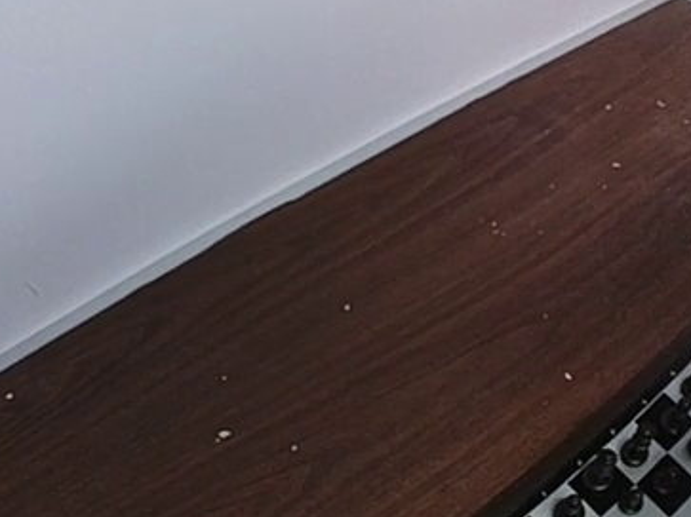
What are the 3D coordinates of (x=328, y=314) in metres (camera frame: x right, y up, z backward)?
(-0.014, -0.045, -0.509)

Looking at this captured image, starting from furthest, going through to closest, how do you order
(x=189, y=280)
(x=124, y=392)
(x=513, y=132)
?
(x=513, y=132)
(x=189, y=280)
(x=124, y=392)

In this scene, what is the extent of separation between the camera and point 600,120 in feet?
1.954

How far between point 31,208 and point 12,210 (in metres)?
0.017

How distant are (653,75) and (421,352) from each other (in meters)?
0.420

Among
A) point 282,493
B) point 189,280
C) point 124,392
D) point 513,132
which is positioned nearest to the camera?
point 282,493

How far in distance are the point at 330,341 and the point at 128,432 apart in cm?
17.5

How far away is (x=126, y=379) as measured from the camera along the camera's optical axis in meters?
0.501

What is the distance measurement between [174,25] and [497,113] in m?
0.333

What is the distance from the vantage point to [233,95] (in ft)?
1.747

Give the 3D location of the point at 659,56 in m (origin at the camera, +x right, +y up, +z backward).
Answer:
(0.358, 0.229, -0.646)

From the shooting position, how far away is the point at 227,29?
489 millimetres

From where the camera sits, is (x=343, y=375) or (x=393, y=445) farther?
(x=343, y=375)

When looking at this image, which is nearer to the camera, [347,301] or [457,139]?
[347,301]

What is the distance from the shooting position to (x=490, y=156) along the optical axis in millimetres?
588

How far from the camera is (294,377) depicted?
0.477m

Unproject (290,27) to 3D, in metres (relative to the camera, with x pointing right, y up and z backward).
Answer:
(-0.047, 0.196, -0.519)

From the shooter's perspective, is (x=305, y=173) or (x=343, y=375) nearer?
(x=343, y=375)

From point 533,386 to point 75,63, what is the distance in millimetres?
412

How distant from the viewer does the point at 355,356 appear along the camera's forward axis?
0.480m

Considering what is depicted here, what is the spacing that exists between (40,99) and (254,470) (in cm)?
31.7

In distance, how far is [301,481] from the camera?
1.387ft

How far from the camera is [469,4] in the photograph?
604 mm
